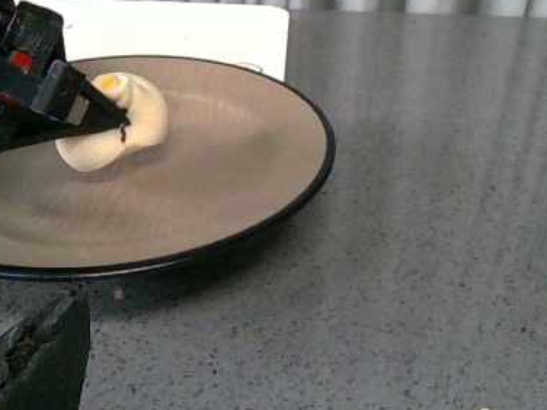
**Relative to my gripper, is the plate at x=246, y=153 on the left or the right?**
left

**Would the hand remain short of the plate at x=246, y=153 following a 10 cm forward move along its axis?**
Yes.

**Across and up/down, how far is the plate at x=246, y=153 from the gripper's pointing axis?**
Left: 2.0 cm, down: 8.7 cm.

